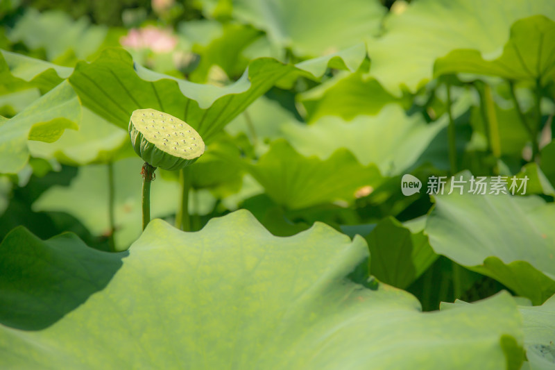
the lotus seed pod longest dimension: 0.10 m.
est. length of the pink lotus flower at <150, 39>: 0.17 m.
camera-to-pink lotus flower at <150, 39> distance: 2.55 m.
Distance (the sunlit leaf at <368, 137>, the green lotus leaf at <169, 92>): 0.66 m.
